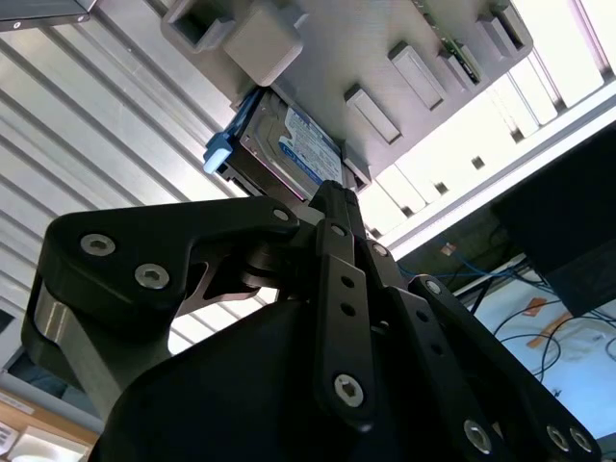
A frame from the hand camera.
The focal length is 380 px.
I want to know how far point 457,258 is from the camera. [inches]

58.6 inches.

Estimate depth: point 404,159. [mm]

357 millimeters.

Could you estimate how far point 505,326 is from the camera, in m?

1.494 meters.

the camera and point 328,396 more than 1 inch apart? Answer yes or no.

Yes.

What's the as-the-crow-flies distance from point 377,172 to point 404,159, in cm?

2.9 centimeters.

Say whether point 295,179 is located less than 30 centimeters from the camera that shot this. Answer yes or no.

Yes.

